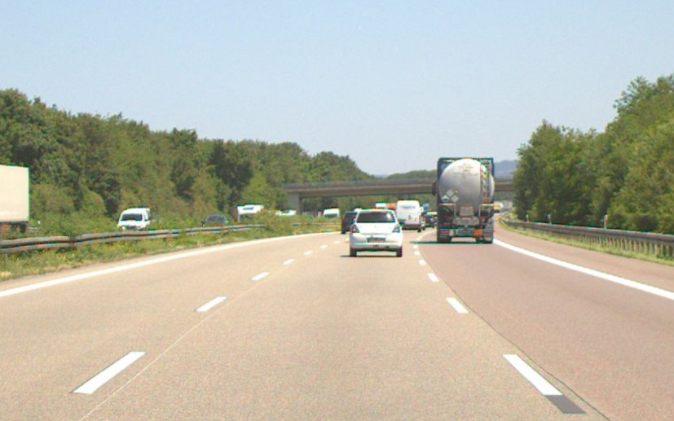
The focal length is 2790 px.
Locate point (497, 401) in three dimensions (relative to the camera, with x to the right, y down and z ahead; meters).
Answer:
(1.27, 1.50, 22.09)

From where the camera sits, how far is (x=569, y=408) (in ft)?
70.1

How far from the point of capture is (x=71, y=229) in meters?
78.2

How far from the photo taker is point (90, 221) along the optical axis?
261ft

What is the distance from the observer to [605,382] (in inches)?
968

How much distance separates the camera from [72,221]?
7931 cm

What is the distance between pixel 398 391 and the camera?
23.2 meters

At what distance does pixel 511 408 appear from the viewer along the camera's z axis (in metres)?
21.4

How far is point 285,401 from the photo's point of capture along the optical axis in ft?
71.6

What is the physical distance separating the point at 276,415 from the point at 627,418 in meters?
2.56

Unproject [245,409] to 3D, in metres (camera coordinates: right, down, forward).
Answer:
(-0.68, 1.47, 20.79)

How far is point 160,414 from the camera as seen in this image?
2050cm

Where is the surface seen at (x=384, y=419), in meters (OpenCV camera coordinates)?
(0.34, 1.49, 20.01)
